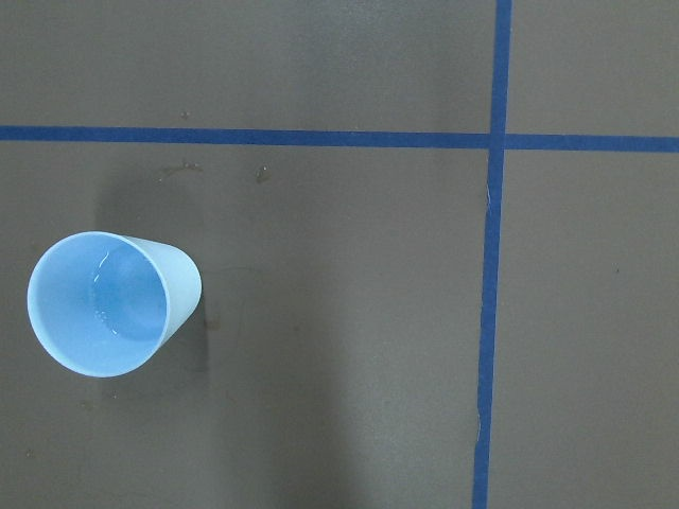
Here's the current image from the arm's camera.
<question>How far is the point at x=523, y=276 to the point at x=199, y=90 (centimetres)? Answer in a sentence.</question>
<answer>The point at x=523, y=276 and the point at x=199, y=90 are 24.8 centimetres apart.</answer>
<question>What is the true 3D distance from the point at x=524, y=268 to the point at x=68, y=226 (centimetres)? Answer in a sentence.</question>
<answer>The Euclidean distance from the point at x=524, y=268 to the point at x=68, y=226 measures 31.1 centimetres.</answer>
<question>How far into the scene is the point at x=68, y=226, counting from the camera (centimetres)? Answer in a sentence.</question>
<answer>The point at x=68, y=226 is at a depth of 33.7 centimetres.</answer>
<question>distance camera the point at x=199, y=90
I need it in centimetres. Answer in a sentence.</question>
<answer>From the viewpoint of this photo, the point at x=199, y=90 is 32.7 centimetres away.</answer>
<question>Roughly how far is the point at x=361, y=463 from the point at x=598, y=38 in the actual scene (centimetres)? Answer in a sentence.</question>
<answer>The point at x=361, y=463 and the point at x=598, y=38 are 32.2 centimetres apart.</answer>
